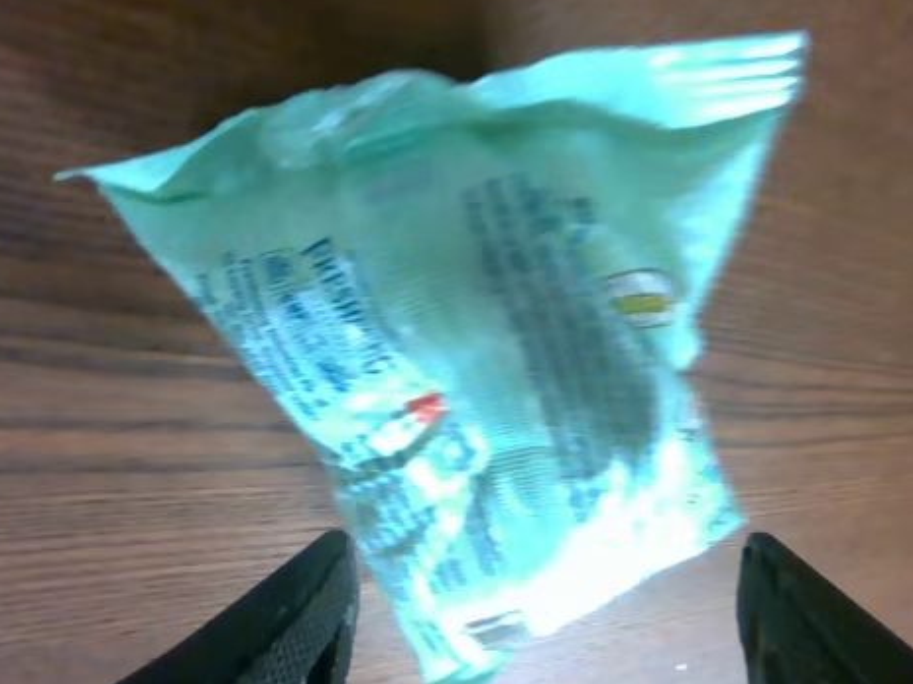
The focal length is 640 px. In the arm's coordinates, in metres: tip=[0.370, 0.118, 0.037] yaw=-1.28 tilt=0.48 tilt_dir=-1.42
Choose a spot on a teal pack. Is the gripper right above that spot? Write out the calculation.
Teal pack: at (441, 244)
Where the gripper would land: (538, 568)
Gap right in the picture ≈ -0.007 m
Gap up in the picture ≈ 0.047 m
Picture right, in the arm's axes = (cos(yaw), sin(yaw)) = (cos(-1.28), sin(-1.28)) = (0.287, -0.958)
Picture up, in the arm's axes = (-sin(yaw), cos(yaw)) = (0.958, 0.287)
Move = gap right * picture right + gap up * picture up = -0.007 * (0.287, -0.958) + 0.047 * (0.958, 0.287) = (0.043, 0.020) m
Target = tip + move = (0.370, 0.118) + (0.043, 0.020) = (0.413, 0.138) m
Distance to move = sqrt(0.043^2 + 0.020^2) = 0.047 m
Lined up (within 0.02 m)? 0.047 >= 0.02, so no
